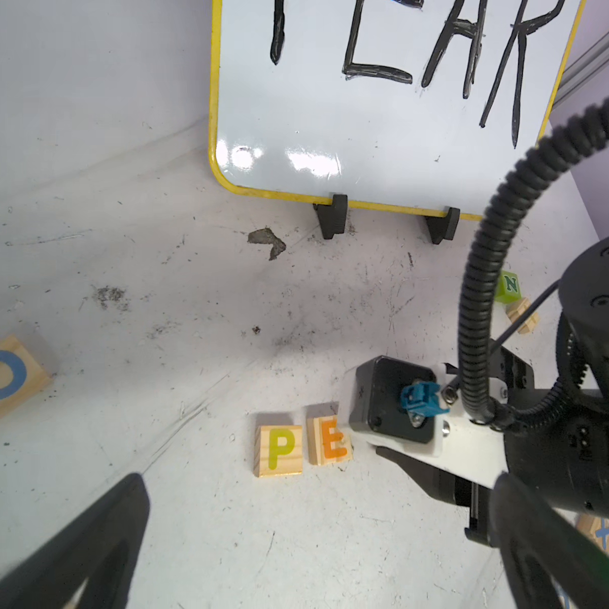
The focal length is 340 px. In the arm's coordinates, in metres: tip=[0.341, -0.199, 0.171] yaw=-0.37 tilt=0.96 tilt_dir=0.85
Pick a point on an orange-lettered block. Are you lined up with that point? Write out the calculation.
Orange-lettered block: pixel (330, 445)
Where the gripper would land if it went straight down: (221, 475)
Offset right in the image ~ 0.072 m
Offset up in the image ~ 0.017 m
Image right, in the arm's axes = (cos(yaw), sin(yaw)) = (cos(-0.37), sin(-0.37)) = (0.932, -0.362)
Image up, in the arm's axes = (-sin(yaw), cos(yaw)) = (0.362, 0.932)
Move = offset right * image right + offset up * image up = 0.072 * (0.932, -0.362) + 0.017 * (0.362, 0.932) = (0.073, -0.010) m
Goal = tip + move = (0.341, -0.199) + (0.073, -0.010) = (0.414, -0.209) m
Distance to move = sqrt(0.073**2 + (-0.010)**2) = 0.074 m
Lined up (within 0.02 m)? 0.074 >= 0.02, so no
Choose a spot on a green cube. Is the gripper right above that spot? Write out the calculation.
Green cube: pixel (509, 286)
Where the gripper would land if it went straight down: (221, 475)
Offset right in the image ~ 0.295 m
Offset up in the image ~ 0.176 m
Image right, in the arm's axes = (cos(yaw), sin(yaw)) = (cos(-0.37), sin(-0.37)) = (0.932, -0.362)
Image up, in the arm's axes = (-sin(yaw), cos(yaw)) = (0.362, 0.932)
Move = offset right * image right + offset up * image up = 0.295 * (0.932, -0.362) + 0.176 * (0.362, 0.932) = (0.339, 0.057) m
Goal = tip + move = (0.341, -0.199) + (0.339, 0.057) = (0.680, -0.142) m
Distance to move = sqrt(0.339**2 + 0.057**2) = 0.344 m
Lined up (within 0.02 m)? 0.344 >= 0.02, so no
